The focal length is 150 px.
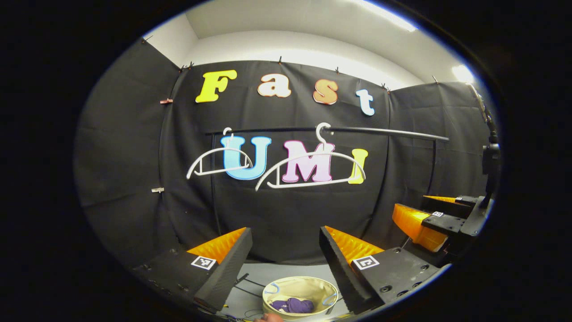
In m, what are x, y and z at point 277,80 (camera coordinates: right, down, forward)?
(-0.067, -0.686, 0.874)

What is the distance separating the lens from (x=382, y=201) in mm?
1053

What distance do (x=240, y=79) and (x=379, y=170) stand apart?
4.496ft

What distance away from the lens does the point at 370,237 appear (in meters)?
1.071

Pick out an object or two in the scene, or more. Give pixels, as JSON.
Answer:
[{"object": "black rail", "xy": [380, 131]}, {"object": "grey floor", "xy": [268, 273]}, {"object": "purple clothes", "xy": [292, 306]}, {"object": "laundry hamper", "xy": [313, 286]}]

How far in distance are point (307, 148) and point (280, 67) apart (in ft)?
2.463

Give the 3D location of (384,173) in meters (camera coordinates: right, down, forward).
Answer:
(0.873, 0.103, 1.056)

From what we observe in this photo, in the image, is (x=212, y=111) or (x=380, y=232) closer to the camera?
(x=212, y=111)

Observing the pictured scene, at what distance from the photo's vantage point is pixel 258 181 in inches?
35.64

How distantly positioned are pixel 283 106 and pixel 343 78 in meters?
0.641

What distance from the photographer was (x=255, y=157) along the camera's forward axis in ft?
2.972

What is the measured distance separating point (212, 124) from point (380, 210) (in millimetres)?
1592

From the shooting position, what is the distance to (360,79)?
0.979 meters

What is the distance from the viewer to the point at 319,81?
924 millimetres

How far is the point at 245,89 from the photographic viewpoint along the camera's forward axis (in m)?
0.836

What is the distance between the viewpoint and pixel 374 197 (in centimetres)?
106.5

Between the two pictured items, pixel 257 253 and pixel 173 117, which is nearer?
pixel 173 117
